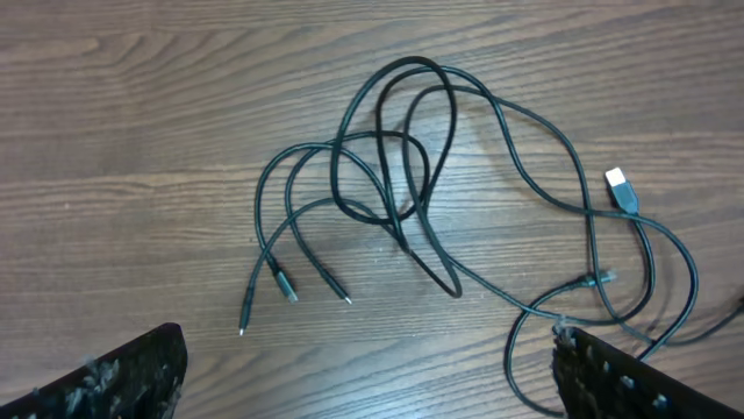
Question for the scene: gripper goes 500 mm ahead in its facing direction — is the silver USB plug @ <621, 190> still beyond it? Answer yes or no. no
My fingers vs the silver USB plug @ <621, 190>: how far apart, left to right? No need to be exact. 0.22 m right
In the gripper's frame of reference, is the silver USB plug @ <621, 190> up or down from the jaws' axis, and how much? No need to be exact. 0.06 m down
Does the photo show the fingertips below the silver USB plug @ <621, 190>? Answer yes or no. yes
